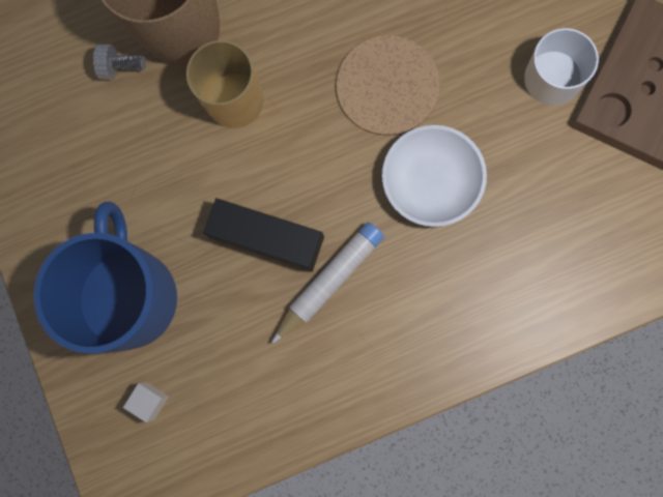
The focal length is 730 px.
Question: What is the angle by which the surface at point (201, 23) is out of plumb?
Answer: 2 deg

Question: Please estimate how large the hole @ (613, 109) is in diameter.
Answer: 28 mm

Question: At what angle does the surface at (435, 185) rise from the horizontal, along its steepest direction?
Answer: 0 deg

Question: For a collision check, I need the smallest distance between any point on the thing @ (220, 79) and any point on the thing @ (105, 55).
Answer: 54 mm

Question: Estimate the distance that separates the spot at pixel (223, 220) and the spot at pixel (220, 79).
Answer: 129 mm

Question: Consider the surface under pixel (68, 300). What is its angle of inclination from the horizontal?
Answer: 88 deg

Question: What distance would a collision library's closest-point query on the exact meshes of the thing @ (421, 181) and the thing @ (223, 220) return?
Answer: 59 mm

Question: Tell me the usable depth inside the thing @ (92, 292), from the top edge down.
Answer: 70 mm

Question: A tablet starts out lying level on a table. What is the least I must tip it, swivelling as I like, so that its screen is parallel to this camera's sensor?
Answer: 8 deg

